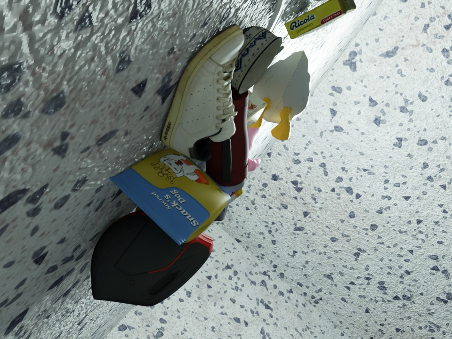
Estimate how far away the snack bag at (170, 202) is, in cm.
75.6
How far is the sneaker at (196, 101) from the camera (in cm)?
66.5
